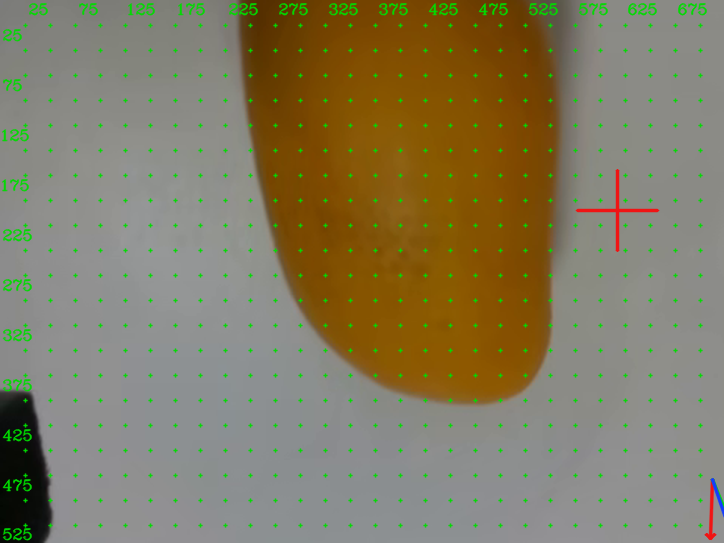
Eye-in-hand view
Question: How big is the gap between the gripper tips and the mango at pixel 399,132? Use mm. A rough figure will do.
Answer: 67 mm

